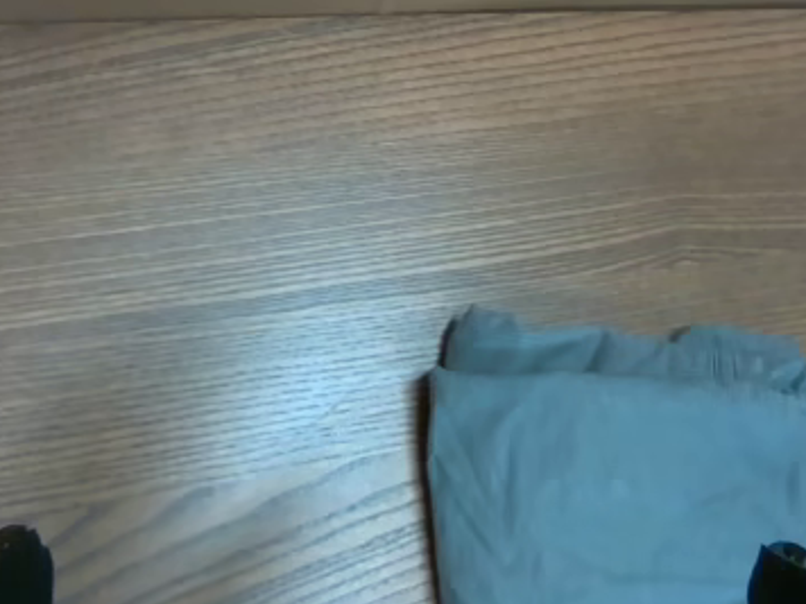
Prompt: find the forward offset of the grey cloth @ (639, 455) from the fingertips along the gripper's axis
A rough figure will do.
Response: 11 inches.

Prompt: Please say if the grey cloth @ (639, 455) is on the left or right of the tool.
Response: Right.

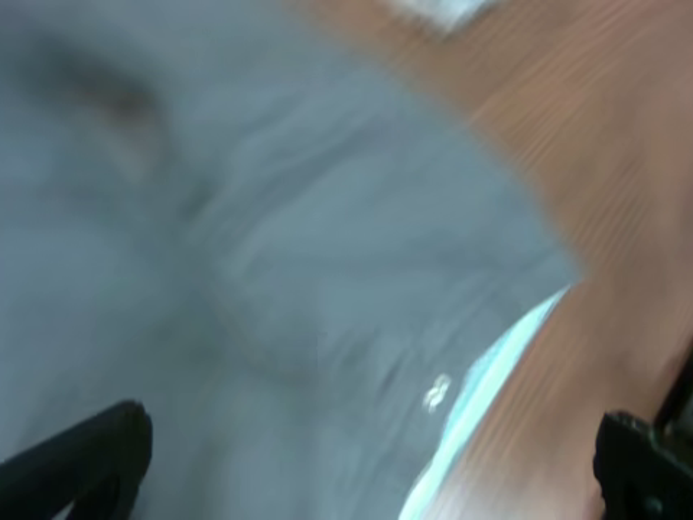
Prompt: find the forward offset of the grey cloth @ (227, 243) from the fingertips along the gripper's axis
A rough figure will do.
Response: 10 inches.

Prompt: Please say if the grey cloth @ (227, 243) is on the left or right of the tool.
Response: Left.

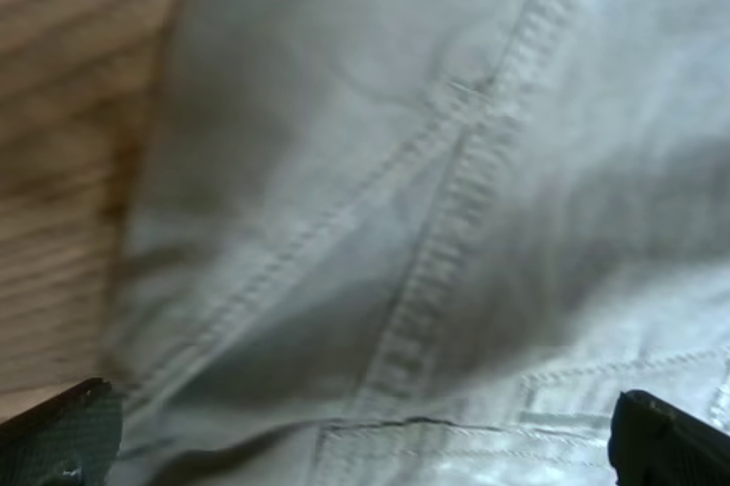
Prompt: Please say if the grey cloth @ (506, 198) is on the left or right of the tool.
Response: Right.

